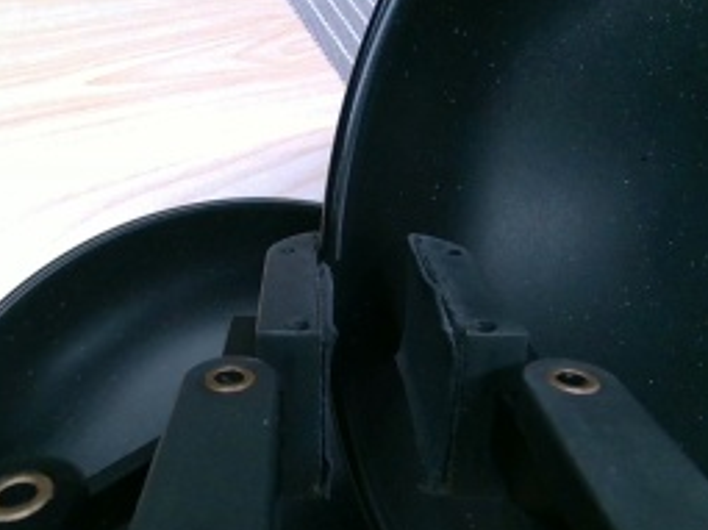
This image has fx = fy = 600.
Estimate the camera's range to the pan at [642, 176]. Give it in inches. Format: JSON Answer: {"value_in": 6.2}
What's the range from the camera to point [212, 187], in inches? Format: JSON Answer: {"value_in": 10.0}
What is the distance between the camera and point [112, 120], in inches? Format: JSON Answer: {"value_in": 10.1}
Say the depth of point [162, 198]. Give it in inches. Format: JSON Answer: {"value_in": 9.6}
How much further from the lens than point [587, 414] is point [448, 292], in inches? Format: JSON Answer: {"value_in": 0.8}
